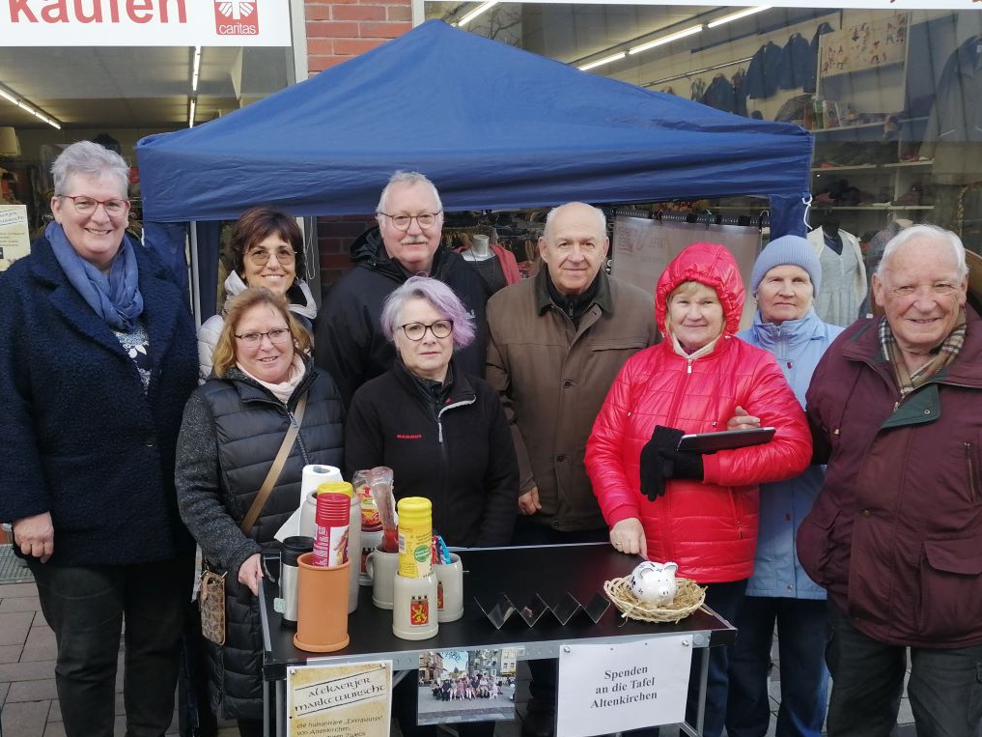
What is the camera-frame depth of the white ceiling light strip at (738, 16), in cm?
536.3
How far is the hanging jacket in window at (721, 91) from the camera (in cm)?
543.8
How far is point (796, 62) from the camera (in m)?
5.465
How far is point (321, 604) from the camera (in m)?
2.123
